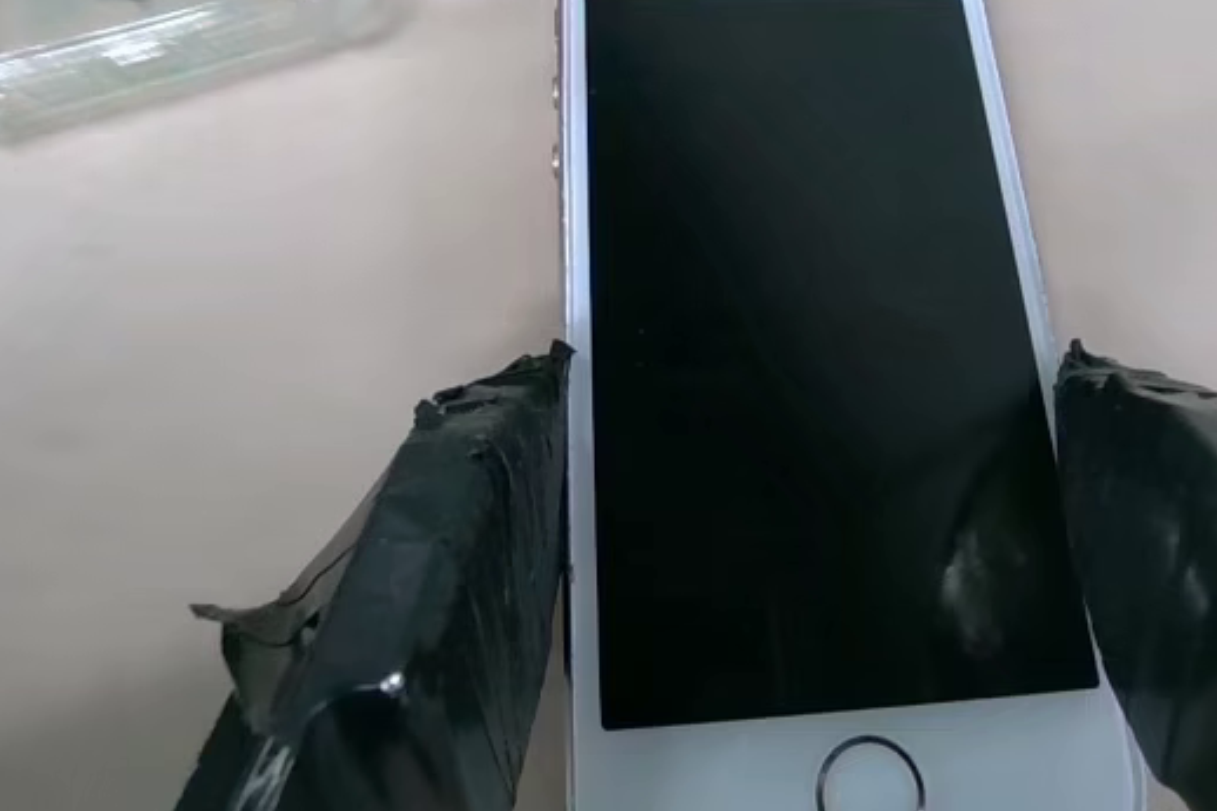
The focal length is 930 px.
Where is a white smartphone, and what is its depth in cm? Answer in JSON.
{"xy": [835, 661], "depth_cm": 9.0}
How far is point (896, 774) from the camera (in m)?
0.086
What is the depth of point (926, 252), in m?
0.109
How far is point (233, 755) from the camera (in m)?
0.055
